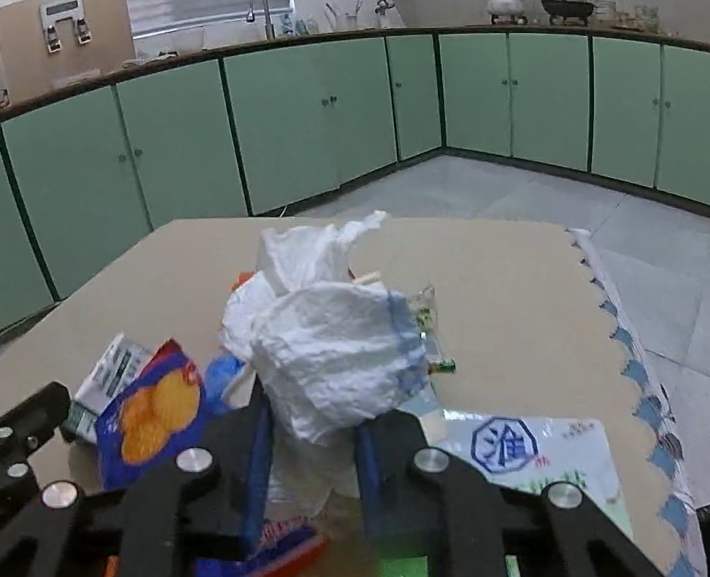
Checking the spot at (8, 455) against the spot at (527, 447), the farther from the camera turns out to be the spot at (527, 447).
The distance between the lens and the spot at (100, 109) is 1212 millimeters.
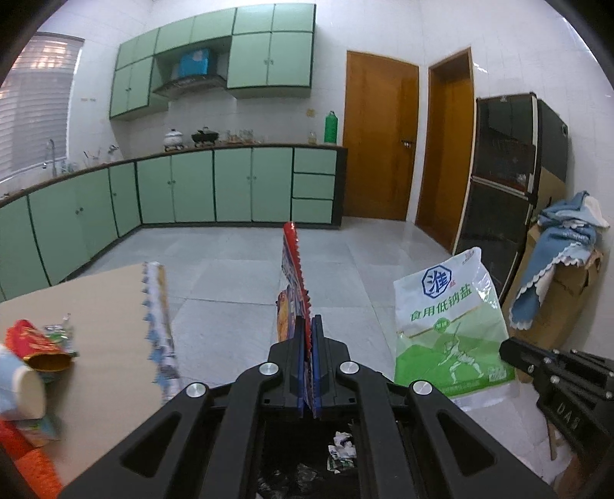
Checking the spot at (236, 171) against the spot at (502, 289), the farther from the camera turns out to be the spot at (236, 171).
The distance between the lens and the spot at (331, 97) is 2033 millimeters.
